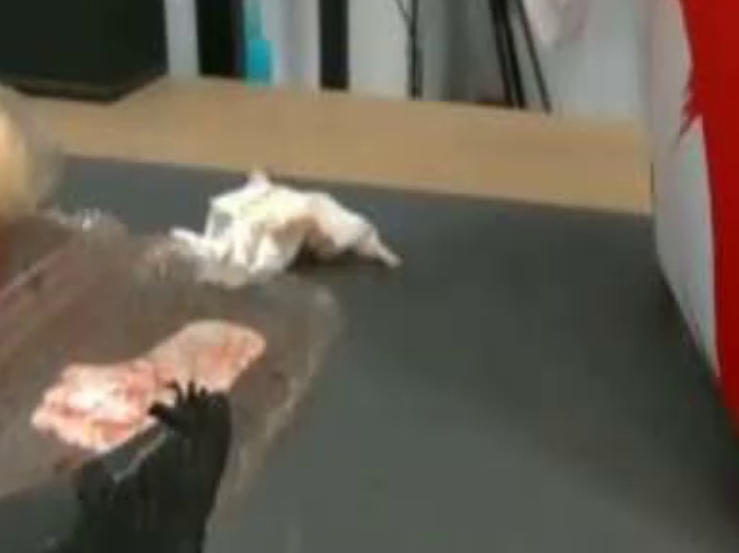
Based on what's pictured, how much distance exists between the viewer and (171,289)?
1.582 feet

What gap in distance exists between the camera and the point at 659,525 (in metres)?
0.334

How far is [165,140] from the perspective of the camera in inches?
28.64

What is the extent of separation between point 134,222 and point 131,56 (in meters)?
0.301

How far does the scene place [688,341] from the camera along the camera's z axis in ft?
1.512

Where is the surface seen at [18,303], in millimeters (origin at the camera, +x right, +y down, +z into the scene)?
(-147, 10, 436)

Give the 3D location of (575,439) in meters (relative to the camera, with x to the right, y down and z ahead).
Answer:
(0.087, 0.051, 0.385)

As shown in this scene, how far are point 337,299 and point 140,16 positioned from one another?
442 mm

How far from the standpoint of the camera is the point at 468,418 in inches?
15.78

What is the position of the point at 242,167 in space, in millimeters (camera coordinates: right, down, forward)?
(-83, -55, 680)

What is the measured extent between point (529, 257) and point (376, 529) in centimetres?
24.5

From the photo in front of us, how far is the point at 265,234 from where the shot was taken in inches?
20.26

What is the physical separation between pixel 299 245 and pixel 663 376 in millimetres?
204

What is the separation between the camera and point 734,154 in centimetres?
31.4

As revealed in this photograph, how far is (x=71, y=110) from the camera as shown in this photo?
0.791 meters

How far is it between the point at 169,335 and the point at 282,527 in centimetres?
12.3

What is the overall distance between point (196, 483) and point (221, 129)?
658 millimetres

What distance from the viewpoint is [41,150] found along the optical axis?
56.2 cm
